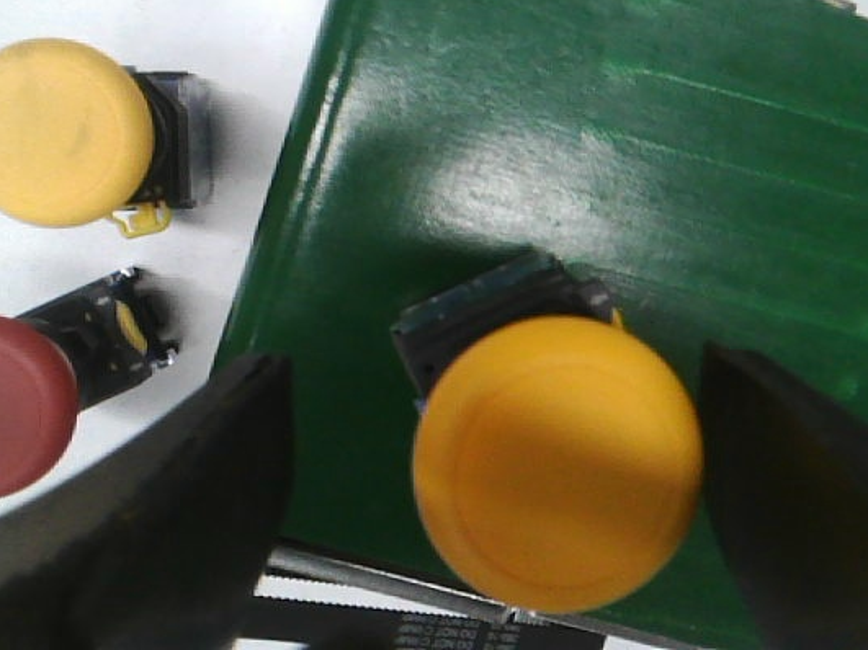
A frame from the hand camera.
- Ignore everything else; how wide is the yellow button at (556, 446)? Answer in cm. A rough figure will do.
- 4 centimetres
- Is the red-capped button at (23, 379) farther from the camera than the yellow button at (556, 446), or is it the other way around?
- The red-capped button lies farther out.
